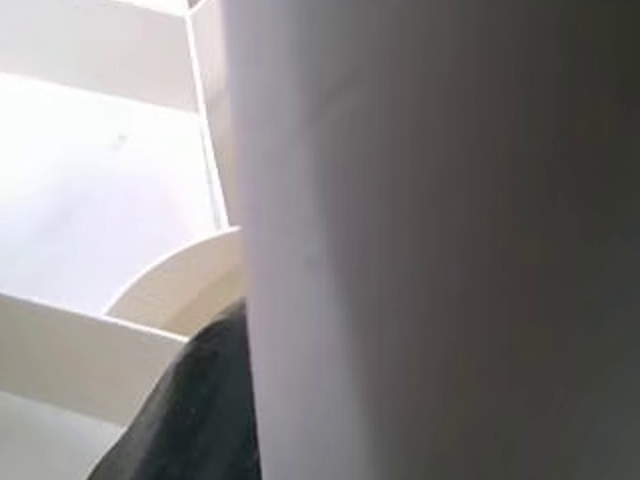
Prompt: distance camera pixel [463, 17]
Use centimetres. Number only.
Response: 4.9

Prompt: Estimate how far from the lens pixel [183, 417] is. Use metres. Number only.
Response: 0.068

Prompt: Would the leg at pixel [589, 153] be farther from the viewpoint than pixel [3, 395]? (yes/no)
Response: no

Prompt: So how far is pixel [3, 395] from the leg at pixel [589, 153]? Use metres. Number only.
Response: 0.151

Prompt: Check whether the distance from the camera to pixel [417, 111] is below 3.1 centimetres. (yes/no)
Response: no

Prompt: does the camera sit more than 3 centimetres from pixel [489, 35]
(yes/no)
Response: yes

